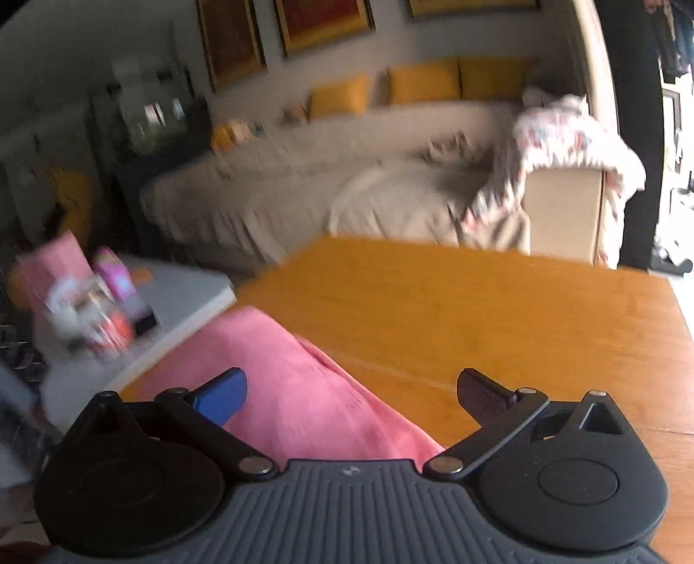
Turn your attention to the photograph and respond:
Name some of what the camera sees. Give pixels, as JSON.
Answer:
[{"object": "garment", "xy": [303, 390]}]

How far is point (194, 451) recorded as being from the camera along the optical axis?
0.06 m

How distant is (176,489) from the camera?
0.150 feet

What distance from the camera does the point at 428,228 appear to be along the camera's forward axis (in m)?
0.92

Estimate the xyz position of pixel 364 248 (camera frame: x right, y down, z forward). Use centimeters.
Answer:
(2.1, -7.4, 51.1)

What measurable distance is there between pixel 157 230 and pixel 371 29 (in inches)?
78.58

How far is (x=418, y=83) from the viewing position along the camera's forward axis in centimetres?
135.0

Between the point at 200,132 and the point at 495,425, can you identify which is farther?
the point at 200,132

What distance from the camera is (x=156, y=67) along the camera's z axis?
215.4 cm

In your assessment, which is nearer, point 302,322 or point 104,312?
point 302,322

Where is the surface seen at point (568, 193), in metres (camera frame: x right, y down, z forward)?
(0.544, -0.252, 0.647)

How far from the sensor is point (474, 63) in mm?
1163

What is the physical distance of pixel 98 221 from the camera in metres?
2.05

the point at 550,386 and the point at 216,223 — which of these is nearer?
the point at 550,386

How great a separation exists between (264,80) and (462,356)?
93.95 inches

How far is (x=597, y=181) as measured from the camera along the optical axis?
588 mm

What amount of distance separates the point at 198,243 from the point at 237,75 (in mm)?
1418

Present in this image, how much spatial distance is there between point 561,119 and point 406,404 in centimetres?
80.3
